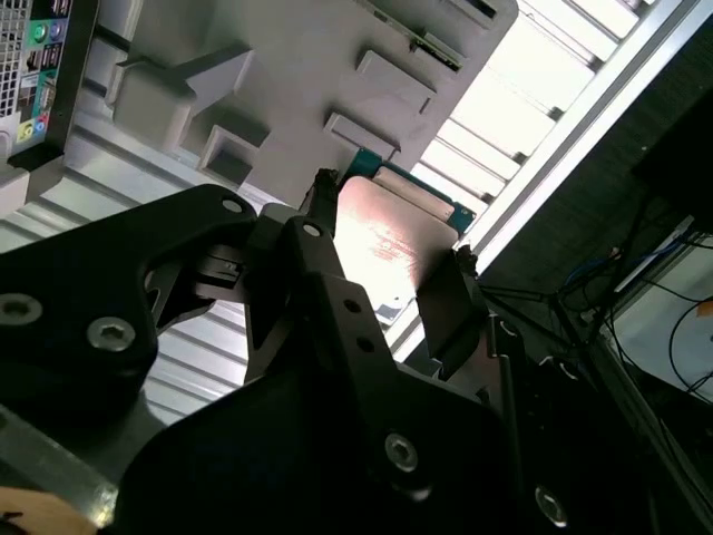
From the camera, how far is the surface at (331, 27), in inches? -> 11.6 in or so.
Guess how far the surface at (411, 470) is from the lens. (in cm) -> I'd say 6.0 cm.
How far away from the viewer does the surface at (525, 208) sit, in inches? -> Close to 14.4 in.
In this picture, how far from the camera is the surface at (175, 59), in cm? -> Its depth is about 31.0 cm.
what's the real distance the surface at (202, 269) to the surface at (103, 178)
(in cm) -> I get 32.7 cm.
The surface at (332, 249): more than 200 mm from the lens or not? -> No
